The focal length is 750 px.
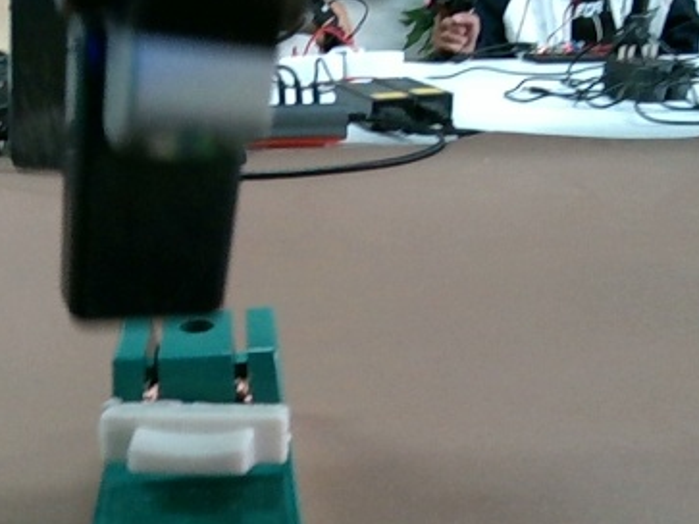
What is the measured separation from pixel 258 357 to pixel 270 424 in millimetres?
34

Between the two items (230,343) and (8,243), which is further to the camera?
(8,243)

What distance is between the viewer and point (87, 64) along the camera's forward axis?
109mm

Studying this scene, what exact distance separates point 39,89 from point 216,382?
0.084m

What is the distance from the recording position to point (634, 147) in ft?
2.000

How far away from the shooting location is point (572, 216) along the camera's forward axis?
0.443m

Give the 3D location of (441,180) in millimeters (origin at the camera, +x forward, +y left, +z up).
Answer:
(519, -61, 54)

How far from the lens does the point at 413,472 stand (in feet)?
0.688

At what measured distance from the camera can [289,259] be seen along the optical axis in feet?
1.236

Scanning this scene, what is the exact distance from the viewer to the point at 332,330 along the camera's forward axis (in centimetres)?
29.9

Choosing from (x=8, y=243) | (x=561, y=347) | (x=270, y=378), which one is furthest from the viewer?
(x=8, y=243)

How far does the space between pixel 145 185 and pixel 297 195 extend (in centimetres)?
36.5

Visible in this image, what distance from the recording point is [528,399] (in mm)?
250

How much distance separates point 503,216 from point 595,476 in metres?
0.249

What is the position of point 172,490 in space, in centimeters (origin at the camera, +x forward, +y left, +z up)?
(15.2, 3.8, -4.8)

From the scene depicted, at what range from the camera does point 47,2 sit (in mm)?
174

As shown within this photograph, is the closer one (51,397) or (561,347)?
(51,397)

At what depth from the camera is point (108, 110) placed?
0.104 metres

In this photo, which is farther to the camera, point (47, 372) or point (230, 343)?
point (47, 372)

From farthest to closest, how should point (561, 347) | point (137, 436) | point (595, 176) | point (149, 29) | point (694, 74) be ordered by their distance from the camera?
point (694, 74), point (595, 176), point (561, 347), point (137, 436), point (149, 29)

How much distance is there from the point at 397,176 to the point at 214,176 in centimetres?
41.2

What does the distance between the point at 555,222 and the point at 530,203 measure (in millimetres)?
40

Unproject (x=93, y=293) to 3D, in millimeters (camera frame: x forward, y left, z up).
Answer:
(124, 44, -5)
